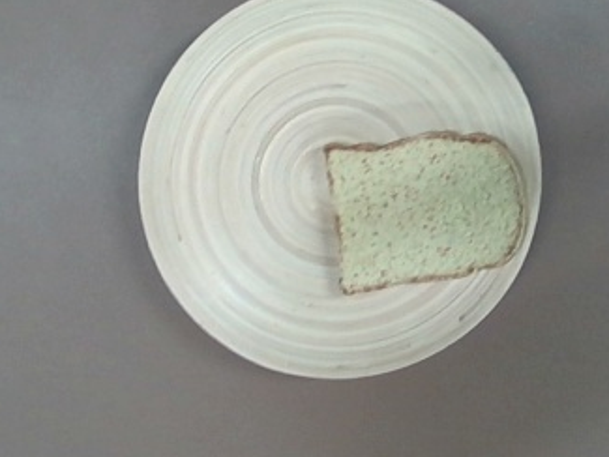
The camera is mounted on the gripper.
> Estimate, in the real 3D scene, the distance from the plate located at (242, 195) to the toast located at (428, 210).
Approx. 5.7 in.
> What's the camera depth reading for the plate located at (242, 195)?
Approx. 22.6 in.
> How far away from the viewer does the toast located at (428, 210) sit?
Approx. 21.9 in.
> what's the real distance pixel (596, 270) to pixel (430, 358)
Approx. 6.3 in.
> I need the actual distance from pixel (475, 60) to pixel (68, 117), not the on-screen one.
Approx. 12.5 in.
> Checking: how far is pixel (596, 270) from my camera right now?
Approx. 24.1 in.
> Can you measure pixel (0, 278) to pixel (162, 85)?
Approx. 8.1 in.
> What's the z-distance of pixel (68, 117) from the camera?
Approx. 22.5 in.
